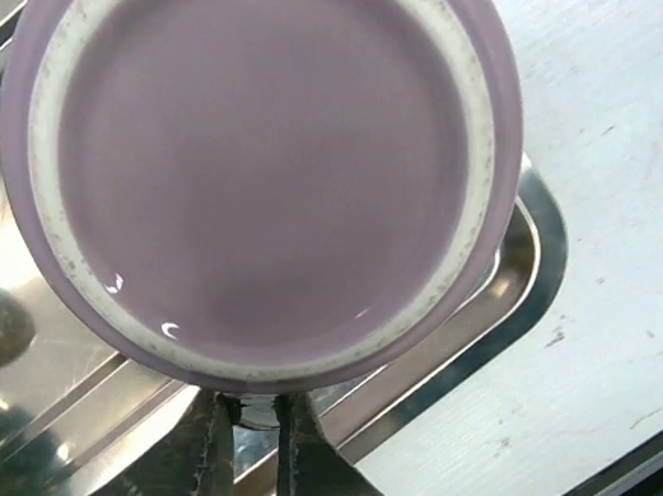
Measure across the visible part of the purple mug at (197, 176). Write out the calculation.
Actual size ≈ 8.1 cm
Opposite edges: (3, 176), (518, 176)
Size in pixels = 518 − 3 = 515 px
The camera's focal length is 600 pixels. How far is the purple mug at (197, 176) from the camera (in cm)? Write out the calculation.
Depth = focal length × actual size ÷ size in pixels = 600 × 8.1 ÷ 515 = 9.4 cm
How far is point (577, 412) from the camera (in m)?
0.243
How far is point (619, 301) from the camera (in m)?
0.233
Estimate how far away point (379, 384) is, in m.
0.230
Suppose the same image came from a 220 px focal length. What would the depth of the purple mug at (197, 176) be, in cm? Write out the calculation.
Depth = focal length × actual size ÷ size in pixels = 220 × 8.1 ÷ 515 = 3.5 cm
